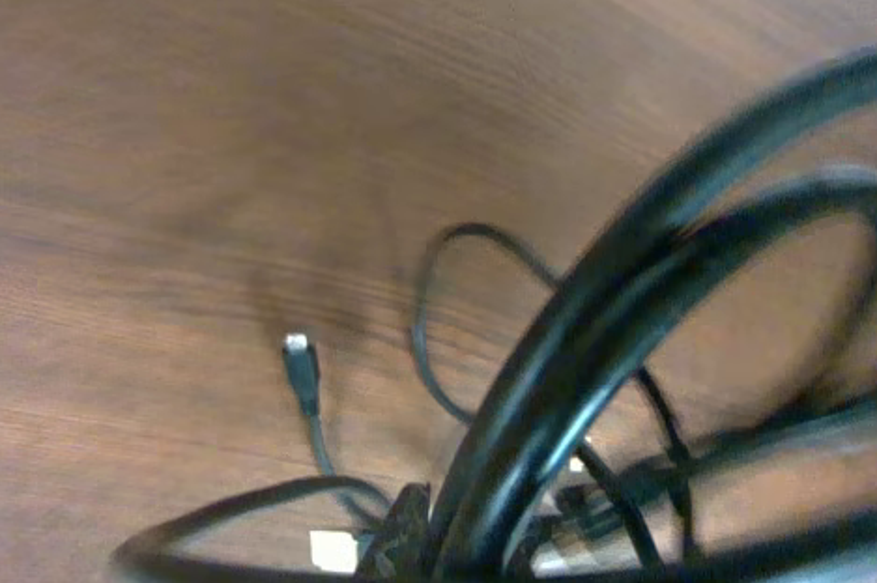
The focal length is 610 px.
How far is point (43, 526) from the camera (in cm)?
27.0
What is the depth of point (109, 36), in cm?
28.9
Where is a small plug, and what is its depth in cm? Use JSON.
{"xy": [300, 357], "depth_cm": 31.8}
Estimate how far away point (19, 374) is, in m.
0.269
